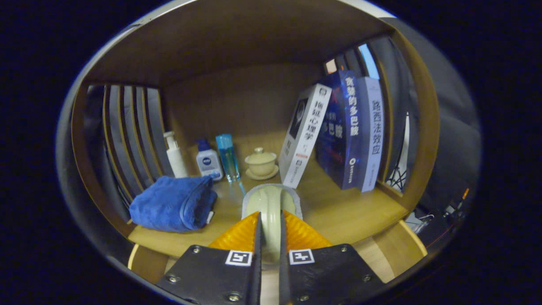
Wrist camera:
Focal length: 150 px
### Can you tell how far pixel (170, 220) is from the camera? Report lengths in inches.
Roughly 6 inches from the viewpoint.

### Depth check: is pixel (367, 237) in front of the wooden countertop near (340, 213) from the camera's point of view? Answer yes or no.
yes

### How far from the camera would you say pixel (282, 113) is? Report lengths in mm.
Around 420 millimetres.

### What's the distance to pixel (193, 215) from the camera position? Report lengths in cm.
Depth: 18 centimetres.

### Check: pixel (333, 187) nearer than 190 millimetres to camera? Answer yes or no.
no

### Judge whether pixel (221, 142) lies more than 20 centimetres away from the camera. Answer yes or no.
yes

